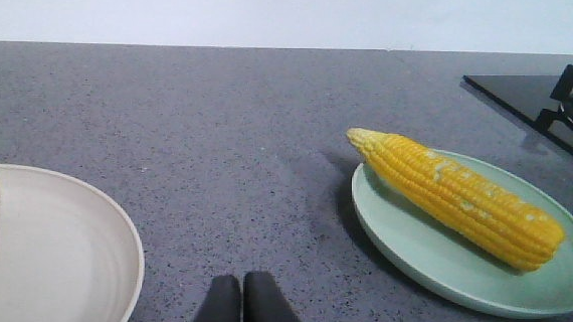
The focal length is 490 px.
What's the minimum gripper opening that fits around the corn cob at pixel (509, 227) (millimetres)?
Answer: 47
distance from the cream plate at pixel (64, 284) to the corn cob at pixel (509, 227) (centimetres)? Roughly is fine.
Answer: 31
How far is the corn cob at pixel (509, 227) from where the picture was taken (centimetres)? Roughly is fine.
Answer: 37
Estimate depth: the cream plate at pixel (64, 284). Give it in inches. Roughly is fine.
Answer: 12
